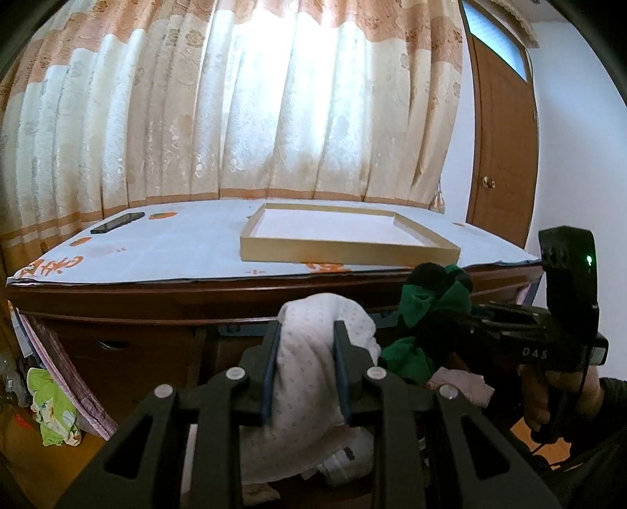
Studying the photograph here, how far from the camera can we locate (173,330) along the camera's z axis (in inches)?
10.16

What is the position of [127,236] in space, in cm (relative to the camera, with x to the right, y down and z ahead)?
(-33.1, -5.8, 34.9)

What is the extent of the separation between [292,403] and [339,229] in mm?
371

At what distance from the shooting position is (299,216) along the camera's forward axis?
0.48 metres

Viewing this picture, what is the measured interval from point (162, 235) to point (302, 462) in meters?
0.39

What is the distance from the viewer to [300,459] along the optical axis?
0.261 feet

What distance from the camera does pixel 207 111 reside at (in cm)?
56.4

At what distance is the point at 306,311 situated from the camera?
0.385ft

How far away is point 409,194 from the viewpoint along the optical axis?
2.793 feet

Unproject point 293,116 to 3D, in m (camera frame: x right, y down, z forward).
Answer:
(-0.040, -0.474, 0.638)

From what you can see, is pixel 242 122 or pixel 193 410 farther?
pixel 242 122

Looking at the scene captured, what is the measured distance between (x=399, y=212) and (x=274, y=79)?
1.929 ft

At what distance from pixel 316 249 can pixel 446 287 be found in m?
0.15

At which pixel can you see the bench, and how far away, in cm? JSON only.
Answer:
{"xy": [157, 242], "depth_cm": 31.9}

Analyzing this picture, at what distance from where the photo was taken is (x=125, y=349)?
0.28 metres

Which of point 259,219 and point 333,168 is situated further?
point 333,168

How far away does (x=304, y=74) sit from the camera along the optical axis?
0.58 metres
